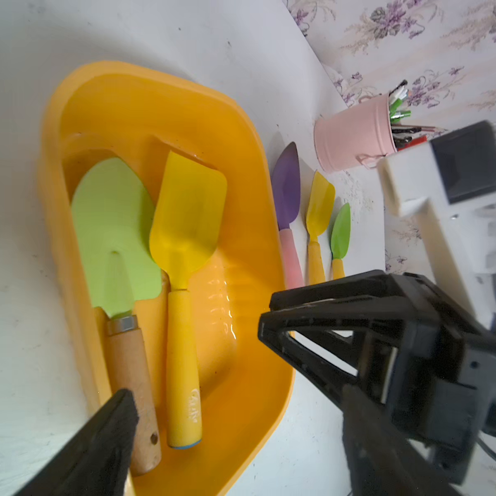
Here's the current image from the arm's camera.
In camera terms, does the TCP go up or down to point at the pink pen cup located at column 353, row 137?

up

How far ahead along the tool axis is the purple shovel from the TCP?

about 30.6 cm

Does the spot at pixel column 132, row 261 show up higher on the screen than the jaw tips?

yes

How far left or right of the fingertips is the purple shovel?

5.7 cm right

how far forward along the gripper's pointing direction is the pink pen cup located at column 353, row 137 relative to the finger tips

about 39.5 cm

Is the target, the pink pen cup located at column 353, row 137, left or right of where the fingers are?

right

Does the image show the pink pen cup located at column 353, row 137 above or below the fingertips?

above

